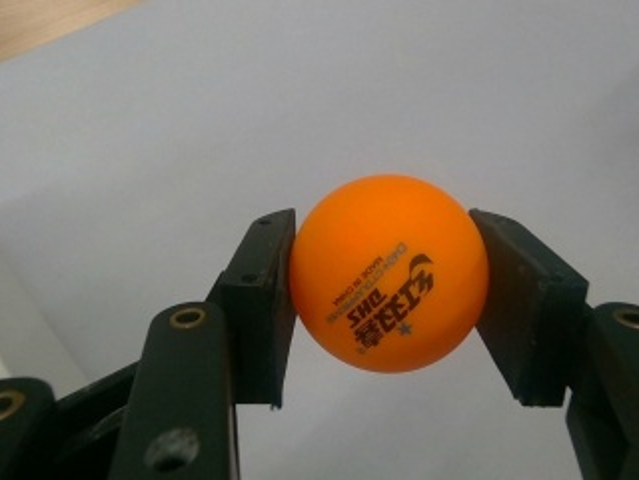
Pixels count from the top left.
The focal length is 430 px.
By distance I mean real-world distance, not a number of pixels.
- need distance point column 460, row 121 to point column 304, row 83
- 10.9cm.
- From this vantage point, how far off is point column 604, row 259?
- 24.7cm.
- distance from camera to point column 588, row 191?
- 27.0cm.
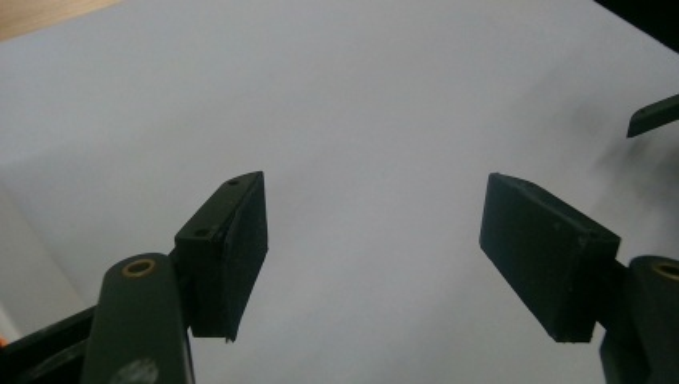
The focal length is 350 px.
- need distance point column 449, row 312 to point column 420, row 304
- 1.9cm.
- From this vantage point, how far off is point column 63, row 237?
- 19.3cm.
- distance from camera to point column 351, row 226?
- 22.7cm.
